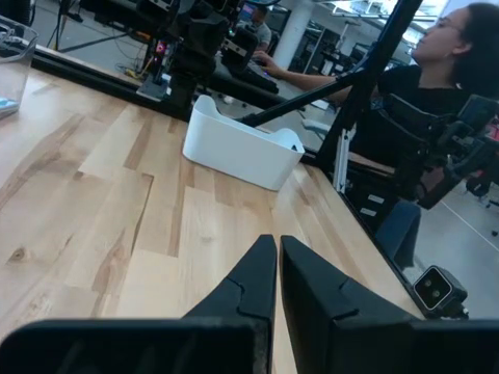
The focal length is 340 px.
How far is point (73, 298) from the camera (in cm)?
25.4
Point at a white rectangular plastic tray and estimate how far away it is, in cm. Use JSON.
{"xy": [243, 145], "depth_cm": 53.4}
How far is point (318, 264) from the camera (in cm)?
8.2
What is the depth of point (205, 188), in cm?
49.2
